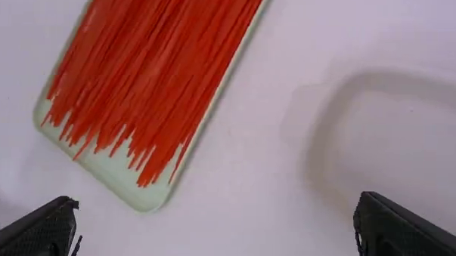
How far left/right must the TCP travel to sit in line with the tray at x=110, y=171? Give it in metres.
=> Left: 0.135 m.
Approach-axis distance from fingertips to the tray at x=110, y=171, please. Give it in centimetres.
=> 23.1 cm.
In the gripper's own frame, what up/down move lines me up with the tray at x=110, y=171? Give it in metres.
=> Down: 0.171 m.
